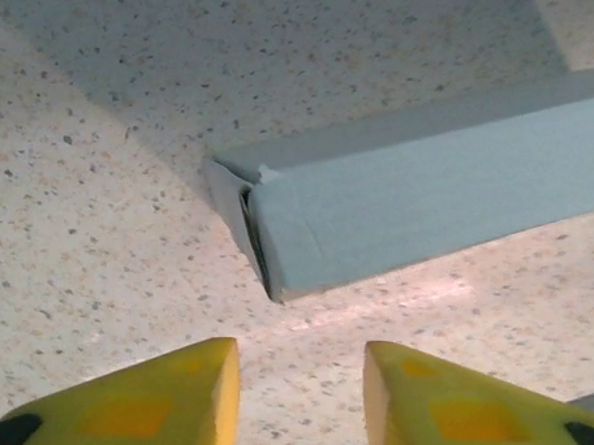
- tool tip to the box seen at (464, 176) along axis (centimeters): 3.4
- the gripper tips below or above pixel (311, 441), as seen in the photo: above
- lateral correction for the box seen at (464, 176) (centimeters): right by 3.6
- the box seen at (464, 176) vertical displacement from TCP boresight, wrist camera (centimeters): up by 2.3
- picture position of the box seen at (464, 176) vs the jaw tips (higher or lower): higher
